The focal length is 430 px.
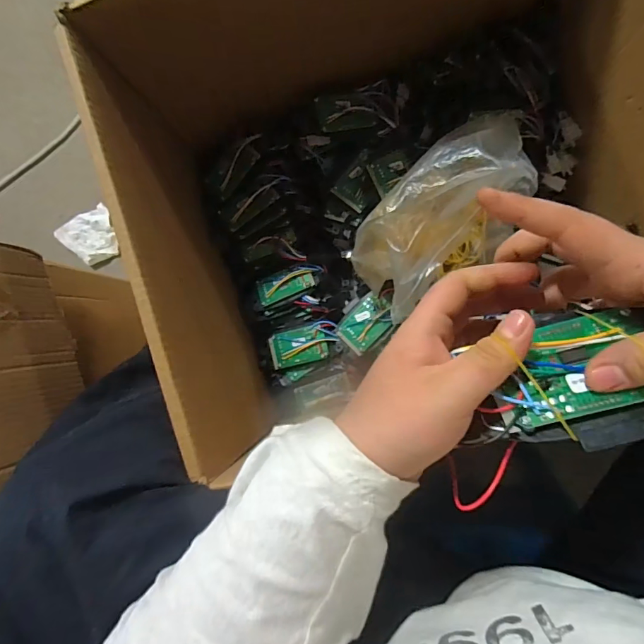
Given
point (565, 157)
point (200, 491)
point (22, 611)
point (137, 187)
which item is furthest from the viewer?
point (565, 157)

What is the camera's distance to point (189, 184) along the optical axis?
537mm

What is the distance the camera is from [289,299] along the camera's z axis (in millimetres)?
604

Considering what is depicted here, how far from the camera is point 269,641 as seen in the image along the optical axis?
211 millimetres

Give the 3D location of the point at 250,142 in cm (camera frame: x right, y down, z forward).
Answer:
(-9.3, -23.4, 55.8)

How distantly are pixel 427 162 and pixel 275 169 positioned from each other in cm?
20.7

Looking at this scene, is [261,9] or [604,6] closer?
[604,6]

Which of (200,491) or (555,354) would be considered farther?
(200,491)

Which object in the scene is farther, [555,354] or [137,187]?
[137,187]

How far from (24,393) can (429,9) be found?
62.8 centimetres

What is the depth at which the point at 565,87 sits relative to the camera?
20.97 inches

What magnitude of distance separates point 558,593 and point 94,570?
270 millimetres

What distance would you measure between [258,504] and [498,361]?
0.140 meters

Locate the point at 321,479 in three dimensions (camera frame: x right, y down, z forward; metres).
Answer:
(0.000, 0.077, 0.210)

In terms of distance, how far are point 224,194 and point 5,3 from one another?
0.659m

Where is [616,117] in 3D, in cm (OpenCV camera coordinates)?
(32.6, -22.7, 47.6)

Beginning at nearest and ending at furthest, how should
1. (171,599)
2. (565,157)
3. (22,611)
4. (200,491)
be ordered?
(171,599)
(22,611)
(200,491)
(565,157)

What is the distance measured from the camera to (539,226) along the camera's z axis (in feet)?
0.677

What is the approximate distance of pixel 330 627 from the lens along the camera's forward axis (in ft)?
0.762

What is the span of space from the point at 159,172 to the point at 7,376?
0.818 feet

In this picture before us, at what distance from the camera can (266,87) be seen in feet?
1.824

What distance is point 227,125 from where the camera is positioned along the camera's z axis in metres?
0.549

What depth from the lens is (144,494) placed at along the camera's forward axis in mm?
296
